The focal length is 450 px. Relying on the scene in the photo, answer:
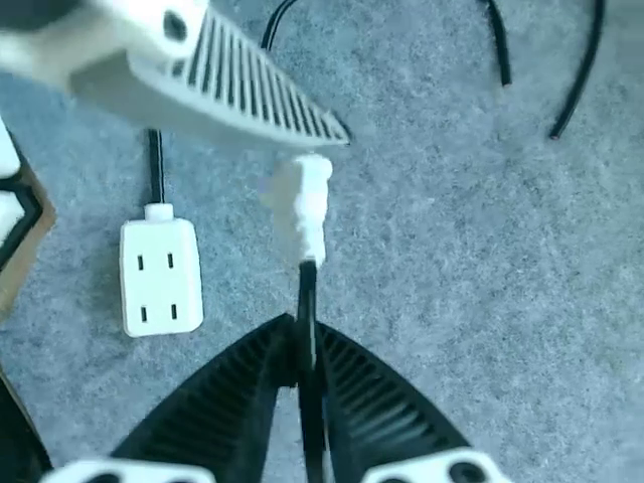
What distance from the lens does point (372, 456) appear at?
0.268ft

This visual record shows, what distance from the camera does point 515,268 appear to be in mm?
230

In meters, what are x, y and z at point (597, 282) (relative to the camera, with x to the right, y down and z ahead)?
(0.138, 0.021, 0.237)

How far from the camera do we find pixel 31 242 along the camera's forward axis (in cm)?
19.3

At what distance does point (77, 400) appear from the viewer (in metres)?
0.20

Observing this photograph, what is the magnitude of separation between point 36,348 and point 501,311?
8.48 inches

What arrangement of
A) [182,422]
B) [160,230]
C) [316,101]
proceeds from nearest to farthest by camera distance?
[182,422]
[160,230]
[316,101]

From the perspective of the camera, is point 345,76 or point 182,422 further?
point 345,76

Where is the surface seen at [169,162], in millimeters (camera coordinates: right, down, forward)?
(-73, -35, 203)

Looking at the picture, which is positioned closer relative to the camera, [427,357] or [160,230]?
[160,230]

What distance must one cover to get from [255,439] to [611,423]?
0.23m

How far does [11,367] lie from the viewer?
7.63 inches

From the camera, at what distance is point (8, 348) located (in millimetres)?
194

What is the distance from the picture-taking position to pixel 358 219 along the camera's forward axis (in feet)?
0.71

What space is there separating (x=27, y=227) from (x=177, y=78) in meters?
0.14

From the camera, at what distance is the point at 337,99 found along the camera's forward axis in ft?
0.70

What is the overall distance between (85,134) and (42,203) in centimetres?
3.5
